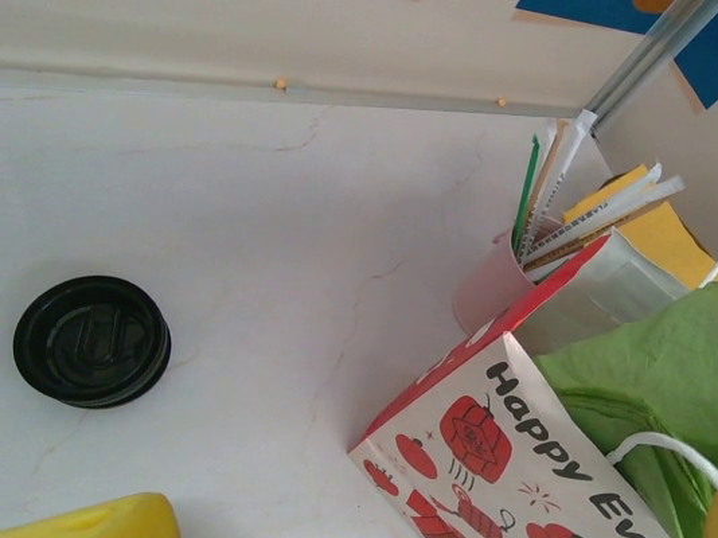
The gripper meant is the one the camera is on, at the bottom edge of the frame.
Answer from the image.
Query: Is the black lid near column 90, row 346 on the left or right of the gripper as seen in the photo?
Result: left
Query: How far ahead of your fingertips is the black lid near column 90, row 346, counting only the way the gripper faces? In centimeters, please.
Result: approximately 25.2 centimeters
